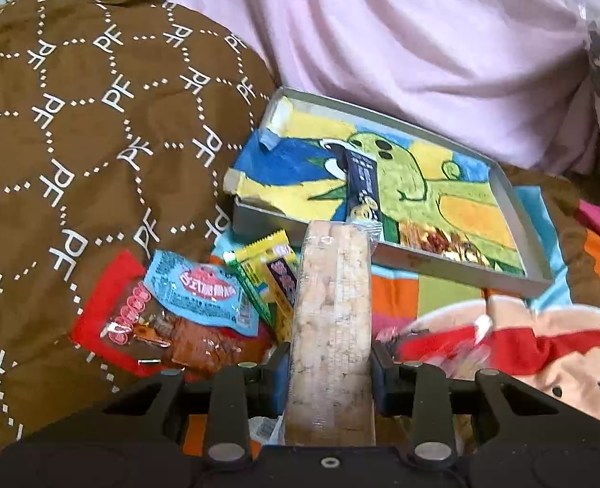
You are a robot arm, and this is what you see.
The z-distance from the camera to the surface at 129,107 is 277mm.
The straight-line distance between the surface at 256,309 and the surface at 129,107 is 213mm.
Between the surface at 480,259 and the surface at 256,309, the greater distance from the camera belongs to the surface at 480,259.
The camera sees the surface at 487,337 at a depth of 311mm.
